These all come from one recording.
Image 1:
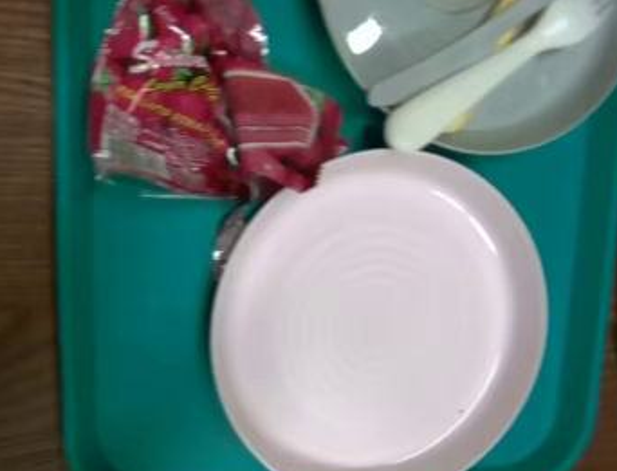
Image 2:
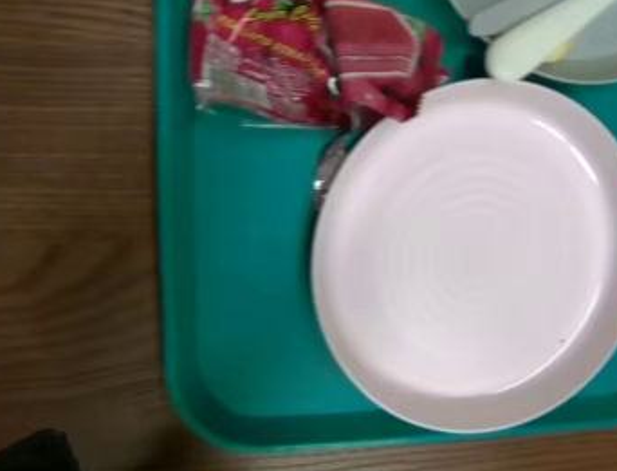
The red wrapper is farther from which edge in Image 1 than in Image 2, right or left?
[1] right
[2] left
1
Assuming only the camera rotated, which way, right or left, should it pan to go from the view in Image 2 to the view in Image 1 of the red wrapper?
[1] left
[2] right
2
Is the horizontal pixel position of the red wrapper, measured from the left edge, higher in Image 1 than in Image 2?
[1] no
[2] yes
1
